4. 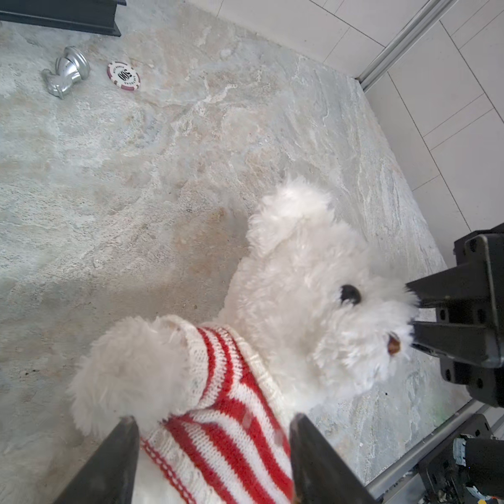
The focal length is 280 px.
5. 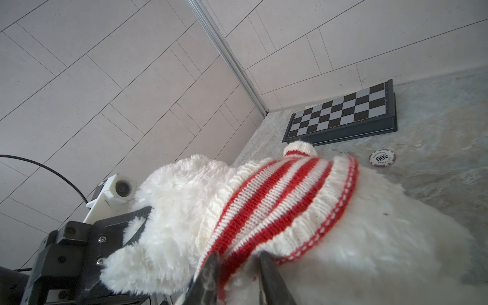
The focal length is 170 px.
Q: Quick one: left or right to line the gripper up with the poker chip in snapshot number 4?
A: Left
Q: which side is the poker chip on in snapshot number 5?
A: Right
